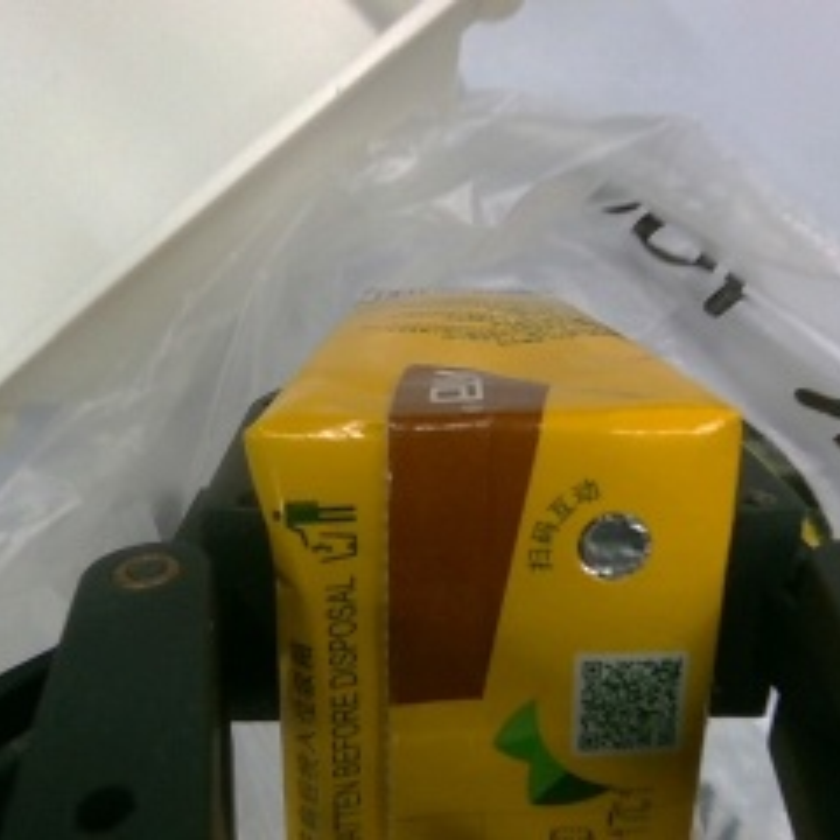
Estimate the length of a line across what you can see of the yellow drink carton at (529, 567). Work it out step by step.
True size ≈ 4.2 cm
Endpoints: (278, 567), (722, 567)
Size in pixels = 722 - 278 = 444 px
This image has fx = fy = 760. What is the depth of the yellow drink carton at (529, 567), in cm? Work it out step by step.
Distance from the camera = focal length × true size / size in pixels = 760 × 4.2 / 444 = 7.2 cm
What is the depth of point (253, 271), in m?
0.202
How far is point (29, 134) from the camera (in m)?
0.264
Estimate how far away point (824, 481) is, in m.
0.225
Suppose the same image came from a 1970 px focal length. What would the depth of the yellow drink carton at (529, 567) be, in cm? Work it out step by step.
Distance from the camera = focal length × true size / size in pixels = 1970 × 4.2 / 444 = 18.6 cm
